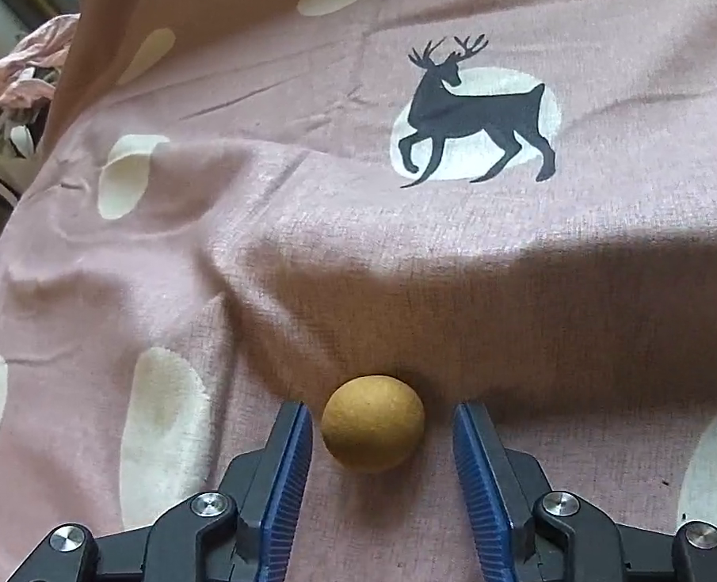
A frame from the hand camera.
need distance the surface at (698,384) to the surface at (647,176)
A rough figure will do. 6 centimeters
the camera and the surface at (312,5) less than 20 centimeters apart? no
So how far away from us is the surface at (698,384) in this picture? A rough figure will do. 10 centimeters
